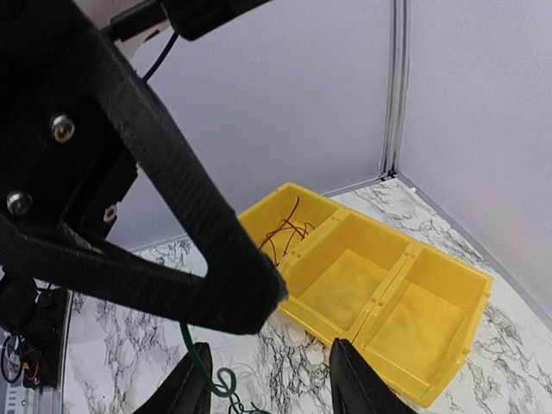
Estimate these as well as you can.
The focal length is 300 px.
Query: distance camera point <478, 343>
(1) 0.21 m
(2) 0.31 m
Result: (2) 0.31 m
Query: Less than 0.2 m between the lens and point <303, 396>?
(1) No
(2) Yes
Result: (1) No
Query: how far is point <299, 285> from point <212, 129> in real life
(1) 0.14 m
(2) 0.31 m
Result: (2) 0.31 m
Query: Which one is closer up, point <299, 285> or point <194, 184>?
(1) point <299, 285>
(2) point <194, 184>
Result: (2) point <194, 184>
